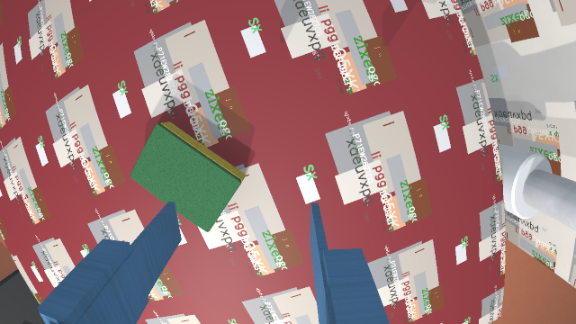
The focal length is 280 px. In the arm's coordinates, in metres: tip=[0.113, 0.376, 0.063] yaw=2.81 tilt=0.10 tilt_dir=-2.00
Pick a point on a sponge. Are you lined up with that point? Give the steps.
Sponge: at (186, 175)
Where the gripper would land: (263, 166)
Error right in the image ≈ -0.071 m
Error up in the image ≈ -0.001 m
Image right, in the arm's axes = (cos(yaw), sin(yaw)) = (cos(2.81), sin(2.81)) = (-0.946, 0.326)
Image up, in the arm's axes = (-sin(yaw), cos(yaw)) = (-0.326, -0.946)
Move = error right × image right + error up × image up = -0.071 × (-0.946, 0.326) + (-0.001) × (-0.326, -0.946) = (0.067, -0.022) m
Target = tip + move = (0.113, 0.376) + (0.067, -0.022) = (0.180, 0.354) m
Distance to move = √(0.067² + (-0.022)²) = 0.071 m
Lined up (within 0.02 m)? 0.071 ≥ 0.02, so no
